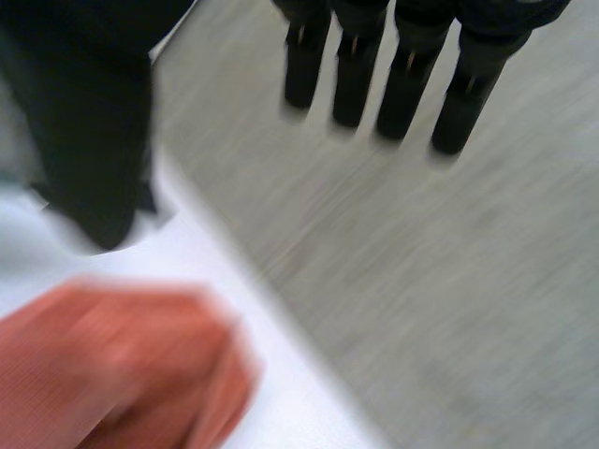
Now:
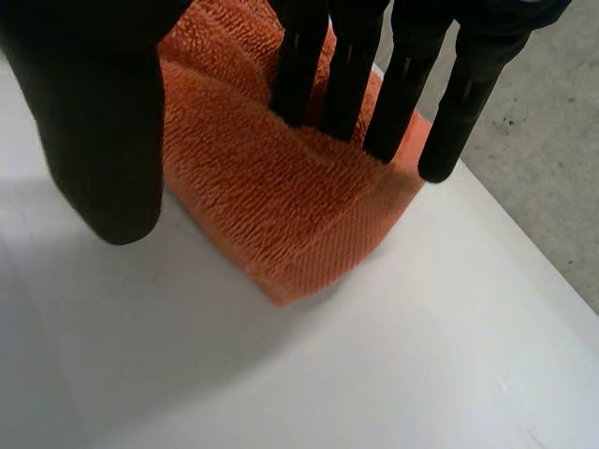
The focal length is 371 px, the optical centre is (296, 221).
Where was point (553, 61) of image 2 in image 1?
[388, 288]
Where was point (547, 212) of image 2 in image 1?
[395, 396]
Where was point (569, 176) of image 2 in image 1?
[407, 370]
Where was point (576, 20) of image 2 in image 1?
[398, 264]
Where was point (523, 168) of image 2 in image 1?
[377, 361]
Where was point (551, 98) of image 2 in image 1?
[390, 313]
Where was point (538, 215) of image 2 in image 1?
[390, 398]
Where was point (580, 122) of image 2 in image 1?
[409, 332]
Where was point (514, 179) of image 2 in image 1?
[372, 368]
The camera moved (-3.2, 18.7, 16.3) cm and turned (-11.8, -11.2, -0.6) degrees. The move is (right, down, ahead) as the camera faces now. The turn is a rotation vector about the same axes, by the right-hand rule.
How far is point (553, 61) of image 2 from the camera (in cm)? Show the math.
Same point in image 1: (388, 288)
Lens distortion: small
Without the rotation = (388, 288) rotated by (11.8, 11.2, 0.6) degrees = (468, 214)
Shift in y = 214 − 61 = 153 px
Pixels from centre = 214 − 221 = -7 px
Depth = (focal length × move down − pixels from centre × move ahead) ÷ shift = (371 × 18.7 − (-7) × 16.3) ÷ 153 = (6937.7 − (-114.1)) ÷ 153 = 7051.8 ÷ 153 = 46.1 cm
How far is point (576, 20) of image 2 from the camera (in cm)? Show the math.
Same point in image 1: (398, 264)
Lens distortion: small
Without the rotation = (398, 264) rotated by (11.8, 11.2, 0.6) degrees = (481, 189)
Shift in y = 189 − 20 = 169 px
Pixels from centre = 189 − 221 = -32 px
Depth = (focal length × move down − pixels from centre × move ahead) ÷ shift = (371 × 18.7 − (-32) × 16.3) ÷ 169 = (6937.7 − (-521.6)) ÷ 169 = 7459.3 ÷ 169 = 44.1 cm
